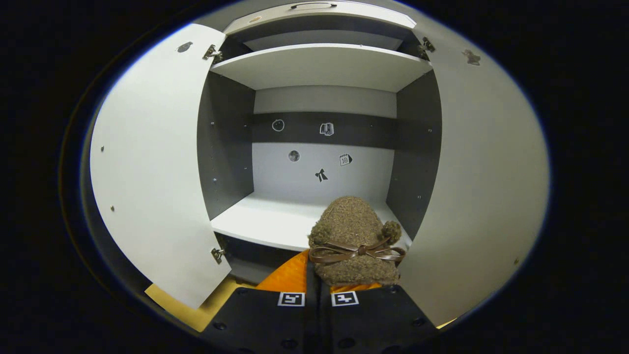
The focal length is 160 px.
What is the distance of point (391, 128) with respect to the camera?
0.434 metres

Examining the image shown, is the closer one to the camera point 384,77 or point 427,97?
point 427,97

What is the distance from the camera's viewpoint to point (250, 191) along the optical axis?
53.6 cm

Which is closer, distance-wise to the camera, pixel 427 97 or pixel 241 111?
pixel 427 97

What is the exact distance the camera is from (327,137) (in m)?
0.473

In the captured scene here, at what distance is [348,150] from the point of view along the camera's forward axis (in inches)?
18.78

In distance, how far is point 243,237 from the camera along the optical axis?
29.5cm

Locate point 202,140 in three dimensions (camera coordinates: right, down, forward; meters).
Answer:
(-0.260, -0.106, 0.279)

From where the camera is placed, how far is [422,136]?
10.93 inches

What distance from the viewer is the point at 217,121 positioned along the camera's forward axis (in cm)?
32.0

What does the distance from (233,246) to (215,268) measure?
0.375ft

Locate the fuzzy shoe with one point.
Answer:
(355, 241)

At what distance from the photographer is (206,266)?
25.9 cm

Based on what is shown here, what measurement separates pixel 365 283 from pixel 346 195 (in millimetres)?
445

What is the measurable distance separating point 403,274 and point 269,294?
31.4 centimetres

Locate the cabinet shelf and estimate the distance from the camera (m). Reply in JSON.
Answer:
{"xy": [266, 221], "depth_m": 0.364}

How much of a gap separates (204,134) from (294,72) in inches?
11.65

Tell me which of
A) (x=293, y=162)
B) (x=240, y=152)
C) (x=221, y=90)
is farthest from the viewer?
(x=293, y=162)

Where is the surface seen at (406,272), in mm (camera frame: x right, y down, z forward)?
(188, 215, 231)
